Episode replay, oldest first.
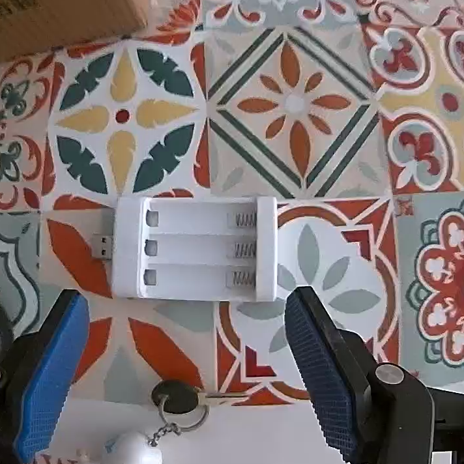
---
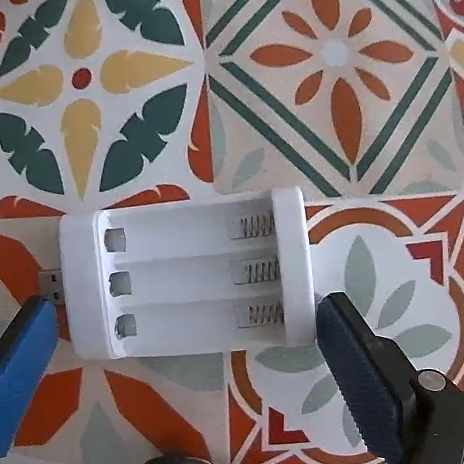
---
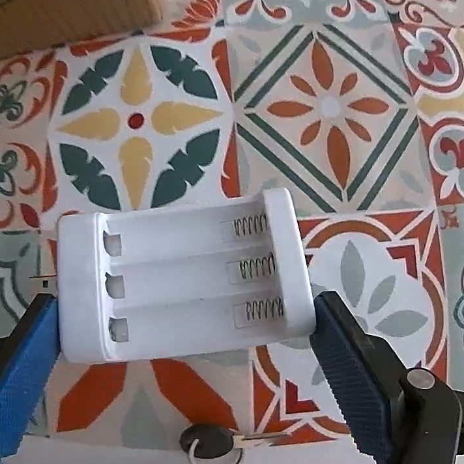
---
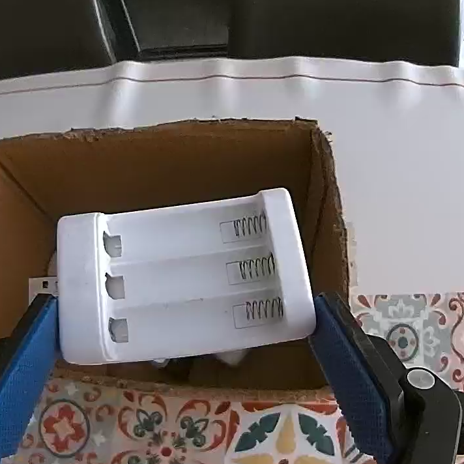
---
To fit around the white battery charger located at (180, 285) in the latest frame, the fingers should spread 0.046 m.
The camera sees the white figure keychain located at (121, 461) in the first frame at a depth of 0.148 m.
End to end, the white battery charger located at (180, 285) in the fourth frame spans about 0.072 m.
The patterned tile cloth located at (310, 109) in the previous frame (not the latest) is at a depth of 0.175 m.
